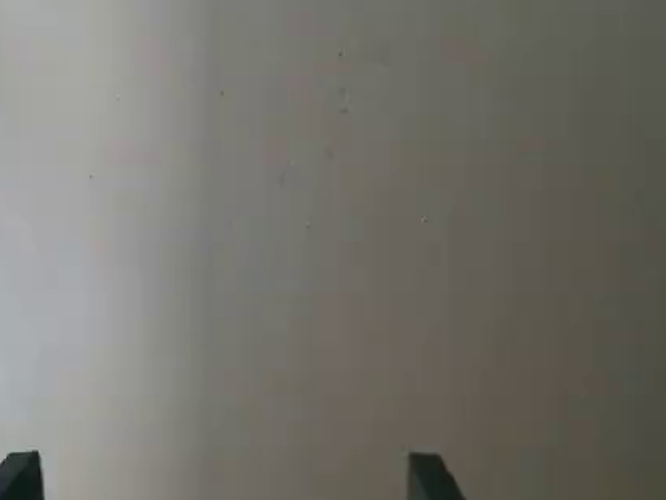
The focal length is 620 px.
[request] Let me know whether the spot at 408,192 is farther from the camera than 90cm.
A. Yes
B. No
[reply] B
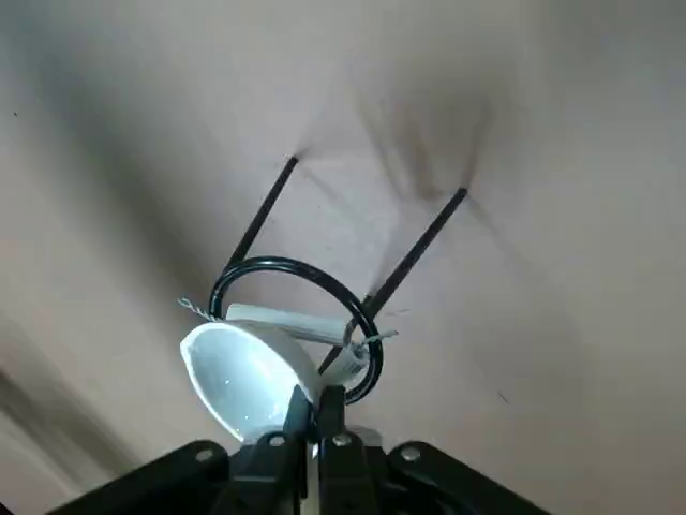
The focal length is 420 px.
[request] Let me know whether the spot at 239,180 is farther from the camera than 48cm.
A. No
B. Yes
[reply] A
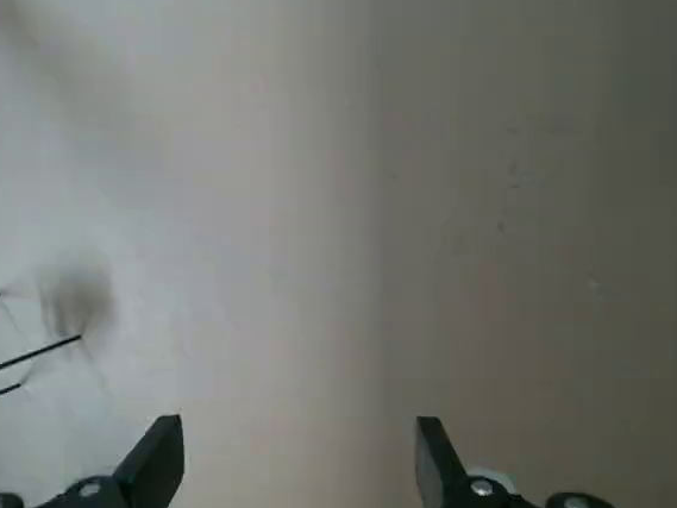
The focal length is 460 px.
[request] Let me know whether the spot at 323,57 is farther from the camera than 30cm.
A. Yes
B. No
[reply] A
